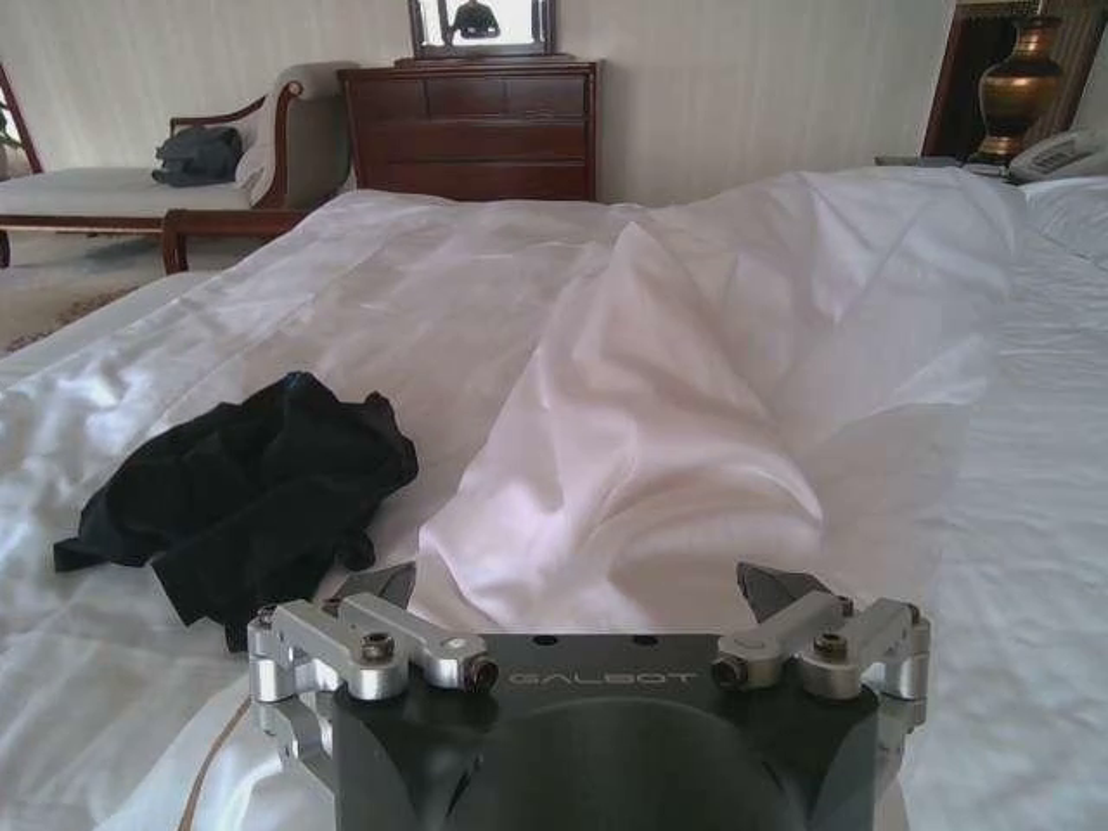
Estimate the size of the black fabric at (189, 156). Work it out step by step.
Physical size: about 39.7 cm
Edges: (156, 156), (239, 156)
Size in the image = 239 - 156 = 83 px
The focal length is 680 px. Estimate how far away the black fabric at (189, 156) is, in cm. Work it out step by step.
Distance = focal length * physical size / size in the image = 680 * 39.7 / 83 = 325.3 cm
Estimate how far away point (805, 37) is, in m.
3.101
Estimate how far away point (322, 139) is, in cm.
316.2
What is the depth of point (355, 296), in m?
1.076
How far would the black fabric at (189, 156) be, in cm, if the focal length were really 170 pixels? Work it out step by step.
Distance = focal length * physical size / size in the image = 170 * 39.7 / 83 = 81.3 cm
